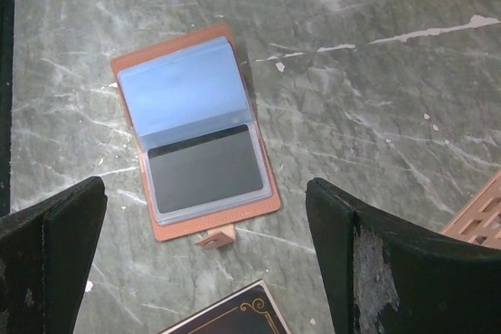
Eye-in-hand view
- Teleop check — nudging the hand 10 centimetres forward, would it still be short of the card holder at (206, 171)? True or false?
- False
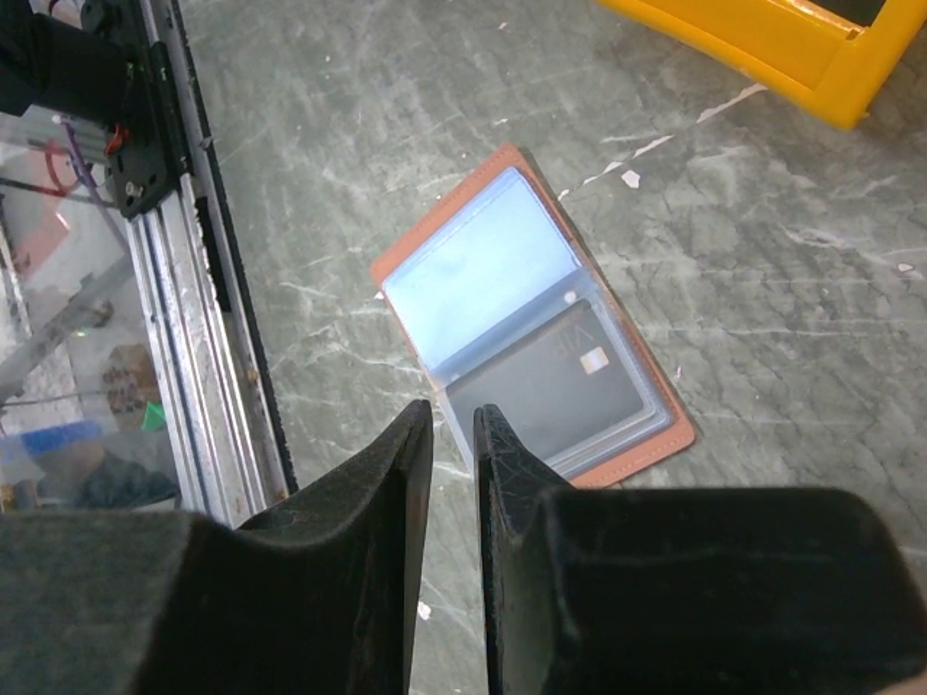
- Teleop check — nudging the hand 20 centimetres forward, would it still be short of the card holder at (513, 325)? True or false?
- False
